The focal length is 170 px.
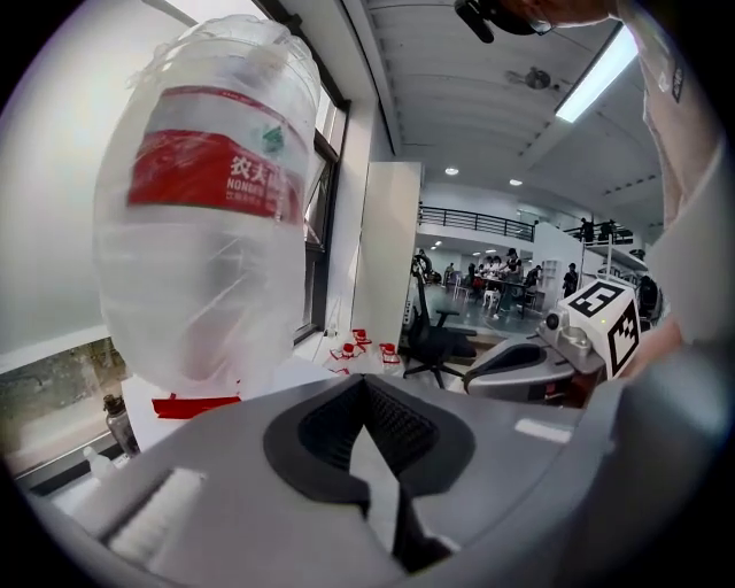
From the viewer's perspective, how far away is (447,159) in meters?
2.094

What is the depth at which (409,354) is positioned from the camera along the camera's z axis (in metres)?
1.872

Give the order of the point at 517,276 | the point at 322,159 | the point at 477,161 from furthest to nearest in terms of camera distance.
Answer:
the point at 517,276 > the point at 477,161 > the point at 322,159

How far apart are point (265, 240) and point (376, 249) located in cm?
120.2

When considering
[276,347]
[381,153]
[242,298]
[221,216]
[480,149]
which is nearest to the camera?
[221,216]

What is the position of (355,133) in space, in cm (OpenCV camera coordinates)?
(-7.3, -136.8, 119.1)

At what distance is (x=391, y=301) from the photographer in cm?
131.5

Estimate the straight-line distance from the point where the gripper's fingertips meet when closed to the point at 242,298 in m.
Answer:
0.122

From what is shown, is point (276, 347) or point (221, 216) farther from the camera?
point (276, 347)

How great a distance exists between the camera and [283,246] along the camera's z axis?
160 millimetres

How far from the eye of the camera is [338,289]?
1.415m

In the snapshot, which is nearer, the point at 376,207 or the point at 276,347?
the point at 276,347

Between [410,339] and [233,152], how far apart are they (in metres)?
1.582

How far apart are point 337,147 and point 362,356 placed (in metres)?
1.669

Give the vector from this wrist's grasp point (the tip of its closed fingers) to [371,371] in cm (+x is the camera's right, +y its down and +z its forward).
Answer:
(4.1, 45.8, 94.3)

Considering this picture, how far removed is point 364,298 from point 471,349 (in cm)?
99.1

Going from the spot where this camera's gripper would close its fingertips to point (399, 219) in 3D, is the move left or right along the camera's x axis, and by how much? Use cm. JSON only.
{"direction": "right", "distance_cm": 25.1}

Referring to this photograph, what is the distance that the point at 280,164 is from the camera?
0.428 ft

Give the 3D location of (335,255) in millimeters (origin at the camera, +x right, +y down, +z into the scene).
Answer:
(-227, -296, 1377)

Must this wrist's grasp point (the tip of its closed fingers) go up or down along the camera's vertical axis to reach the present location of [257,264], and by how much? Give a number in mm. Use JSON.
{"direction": "up", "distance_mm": 77}

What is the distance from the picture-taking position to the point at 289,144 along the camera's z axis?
13.1 cm

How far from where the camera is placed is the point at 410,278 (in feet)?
4.256

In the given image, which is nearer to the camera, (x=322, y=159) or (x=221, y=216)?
(x=221, y=216)

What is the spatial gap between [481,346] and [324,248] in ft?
7.459

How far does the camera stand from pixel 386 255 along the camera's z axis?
1.277 m

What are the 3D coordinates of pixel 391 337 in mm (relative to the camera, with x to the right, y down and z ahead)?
(217, 362, 1355)

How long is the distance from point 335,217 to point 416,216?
629 millimetres
